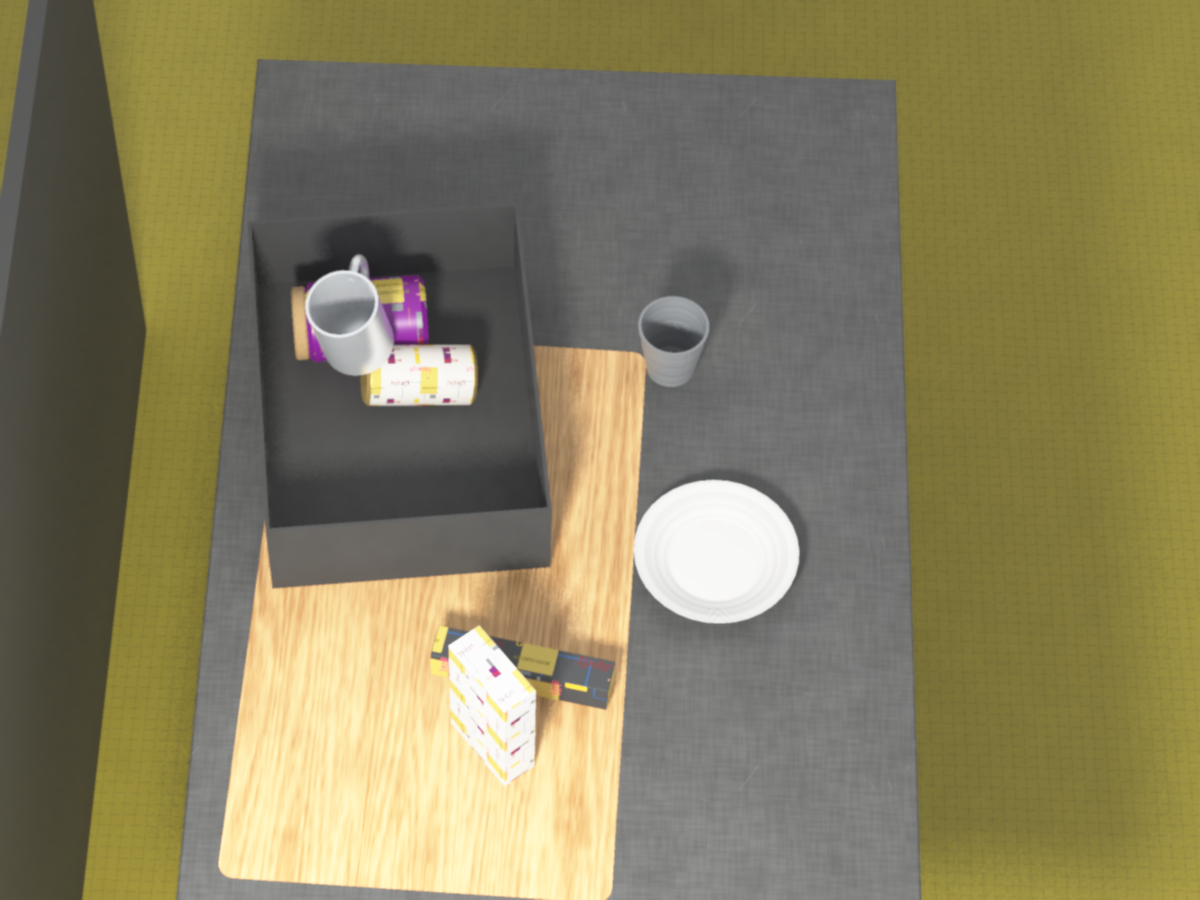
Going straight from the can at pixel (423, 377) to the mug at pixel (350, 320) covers 0.10 meters.
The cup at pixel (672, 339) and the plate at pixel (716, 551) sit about 0.27 meters from each other.
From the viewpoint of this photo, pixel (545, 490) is 3.53 meters away.
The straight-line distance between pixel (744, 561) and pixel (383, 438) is 0.42 meters.
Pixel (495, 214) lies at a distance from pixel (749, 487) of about 0.42 meters.
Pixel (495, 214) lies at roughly 3.72 meters from the camera.
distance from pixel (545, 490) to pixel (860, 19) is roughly 1.50 meters
